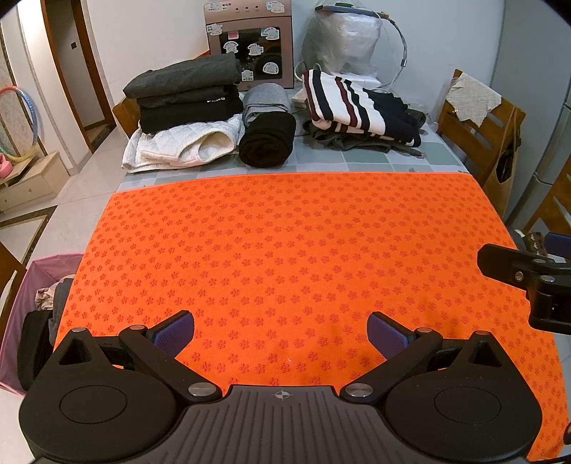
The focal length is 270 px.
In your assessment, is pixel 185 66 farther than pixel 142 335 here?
Yes

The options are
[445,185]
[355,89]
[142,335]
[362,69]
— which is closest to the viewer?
[142,335]

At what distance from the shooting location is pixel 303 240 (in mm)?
389

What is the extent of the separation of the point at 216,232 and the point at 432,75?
121.1 centimetres

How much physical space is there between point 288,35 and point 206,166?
1.771ft

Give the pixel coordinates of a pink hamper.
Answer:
[21, 306]

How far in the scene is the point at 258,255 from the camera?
0.376 m

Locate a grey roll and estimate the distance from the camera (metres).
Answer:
(264,100), 0.558 metres

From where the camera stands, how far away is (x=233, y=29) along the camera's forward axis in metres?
0.615

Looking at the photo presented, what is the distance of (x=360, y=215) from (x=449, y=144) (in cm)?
98.2

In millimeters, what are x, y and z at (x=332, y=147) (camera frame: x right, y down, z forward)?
(109, -218, 543)

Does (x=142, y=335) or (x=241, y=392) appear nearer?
(x=241, y=392)

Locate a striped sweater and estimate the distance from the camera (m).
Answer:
[360,106], 0.487 m

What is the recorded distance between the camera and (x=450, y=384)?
0.056 m

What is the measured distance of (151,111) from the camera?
0.486 m

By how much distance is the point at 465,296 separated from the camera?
1.033 feet

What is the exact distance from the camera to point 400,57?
33.32 inches

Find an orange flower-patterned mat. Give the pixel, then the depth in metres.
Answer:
(285, 250), 0.380 metres

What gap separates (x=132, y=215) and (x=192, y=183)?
0.132 metres

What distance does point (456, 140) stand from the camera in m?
0.948

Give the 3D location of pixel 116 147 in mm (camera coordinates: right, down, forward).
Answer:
(-1738, -1065, 2272)

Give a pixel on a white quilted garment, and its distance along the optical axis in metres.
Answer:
(182, 144), 0.475 metres
